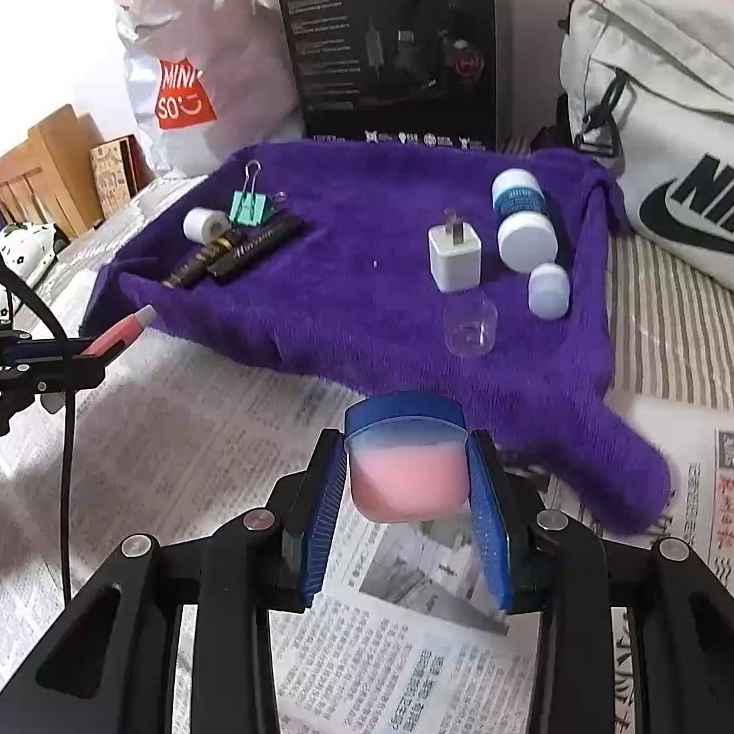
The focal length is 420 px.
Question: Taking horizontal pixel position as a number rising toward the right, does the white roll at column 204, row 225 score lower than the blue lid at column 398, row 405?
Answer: yes

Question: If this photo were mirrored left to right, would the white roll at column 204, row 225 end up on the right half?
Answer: yes

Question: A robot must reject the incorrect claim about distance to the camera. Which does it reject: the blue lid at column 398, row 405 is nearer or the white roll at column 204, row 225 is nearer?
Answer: the white roll is nearer

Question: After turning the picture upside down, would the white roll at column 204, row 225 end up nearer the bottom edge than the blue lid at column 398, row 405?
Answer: yes

